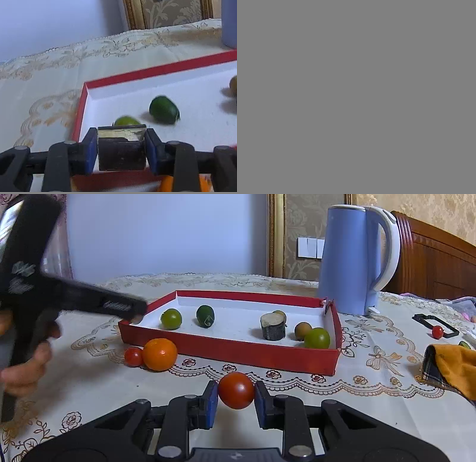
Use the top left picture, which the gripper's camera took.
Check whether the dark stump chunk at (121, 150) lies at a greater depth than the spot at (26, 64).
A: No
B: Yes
A: No
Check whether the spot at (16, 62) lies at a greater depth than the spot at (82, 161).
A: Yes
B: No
A: Yes
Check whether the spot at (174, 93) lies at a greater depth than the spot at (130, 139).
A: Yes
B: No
A: Yes
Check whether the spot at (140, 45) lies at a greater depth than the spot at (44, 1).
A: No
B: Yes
A: No
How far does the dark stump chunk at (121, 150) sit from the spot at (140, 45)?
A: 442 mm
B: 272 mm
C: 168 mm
A: 442 mm
